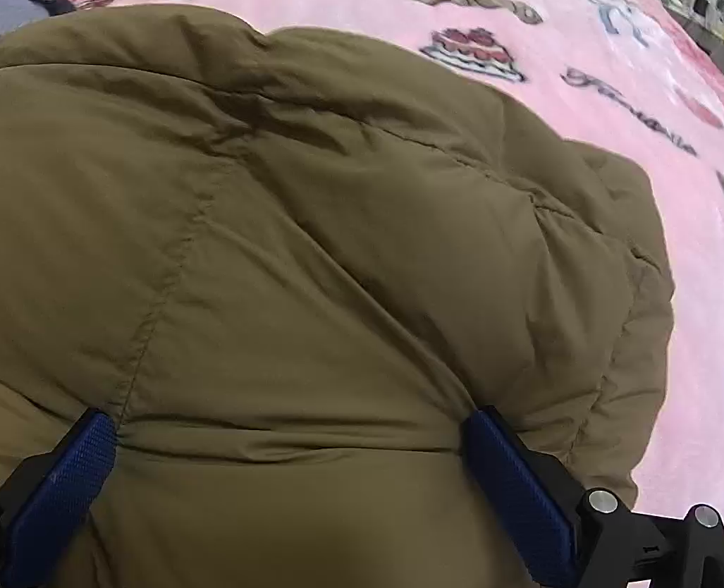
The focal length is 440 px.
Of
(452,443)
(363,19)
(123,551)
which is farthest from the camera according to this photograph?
(363,19)

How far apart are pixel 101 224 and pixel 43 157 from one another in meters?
0.033

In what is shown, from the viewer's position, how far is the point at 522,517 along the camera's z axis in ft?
0.266

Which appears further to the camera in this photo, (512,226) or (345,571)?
(512,226)

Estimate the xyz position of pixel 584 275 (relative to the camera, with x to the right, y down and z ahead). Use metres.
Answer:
(0.065, -0.006, 0.116)

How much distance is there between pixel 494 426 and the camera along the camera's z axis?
0.328 feet

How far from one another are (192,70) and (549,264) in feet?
0.391

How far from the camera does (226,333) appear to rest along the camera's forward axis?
103mm

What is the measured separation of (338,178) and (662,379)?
0.400ft

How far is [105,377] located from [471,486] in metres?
0.099

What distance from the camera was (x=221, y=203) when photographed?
0.111 metres

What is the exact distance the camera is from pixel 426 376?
0.109 meters

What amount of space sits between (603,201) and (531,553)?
0.109 m

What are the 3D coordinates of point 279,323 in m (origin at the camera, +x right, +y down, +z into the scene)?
(-0.020, 0.007, 0.105)

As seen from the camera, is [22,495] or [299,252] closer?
[22,495]

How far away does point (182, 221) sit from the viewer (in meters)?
0.107

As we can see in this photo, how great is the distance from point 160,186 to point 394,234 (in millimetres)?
64

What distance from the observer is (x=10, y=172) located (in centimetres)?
9.7

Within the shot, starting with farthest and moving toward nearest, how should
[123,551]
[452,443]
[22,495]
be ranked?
[452,443], [123,551], [22,495]

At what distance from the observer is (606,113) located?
1.098 ft

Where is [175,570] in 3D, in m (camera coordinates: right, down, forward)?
(-0.041, 0.065, 0.081)

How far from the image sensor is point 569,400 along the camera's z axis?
11.2 centimetres

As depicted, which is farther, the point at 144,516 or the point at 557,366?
the point at 557,366
